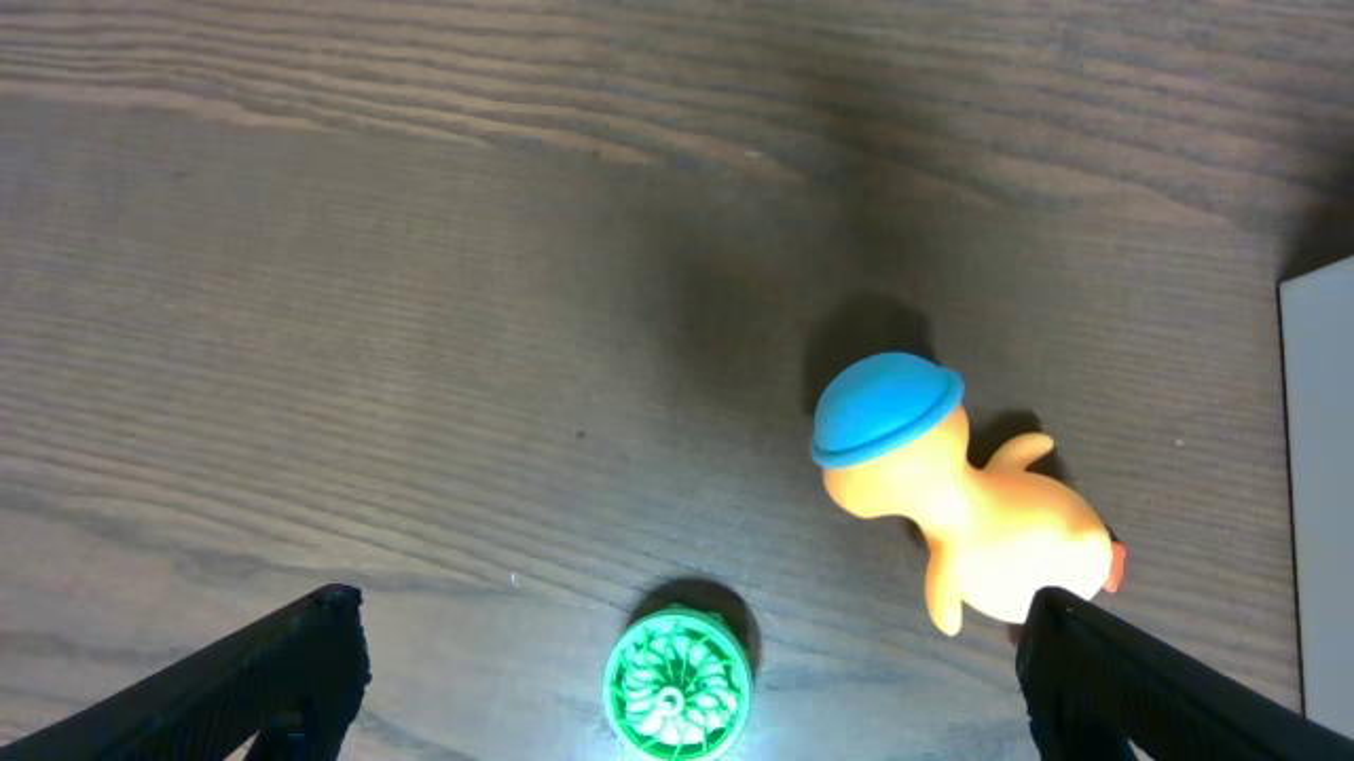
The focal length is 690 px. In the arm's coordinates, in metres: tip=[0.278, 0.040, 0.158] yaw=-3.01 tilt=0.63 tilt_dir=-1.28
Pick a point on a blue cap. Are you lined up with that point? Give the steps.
Blue cap: at (891, 398)
Where the gripper would land if lowered vertically: (729, 545)
Offset right in the picture ≈ 0.053 m
Offset up in the picture ≈ 0.048 m
Picture right, in the arm's axes = (cos(yaw), sin(yaw)) = (cos(-3.01), sin(-3.01)) = (-0.991, -0.131)
Picture up, in the arm's axes = (-sin(yaw), cos(yaw)) = (0.131, -0.991)
Move = offset right · picture right + offset up · picture up = 0.053 · (-0.991, -0.131) + 0.048 · (0.131, -0.991) = (-0.046, -0.055) m
New position = tip + move = (0.278, 0.040) + (-0.046, -0.055) = (0.232, -0.015) m
Distance to move = √((-0.046)² + (-0.055)²) = 0.072 m
Lined up (within 0.02 m)? 0.072 ≥ 0.02, so no
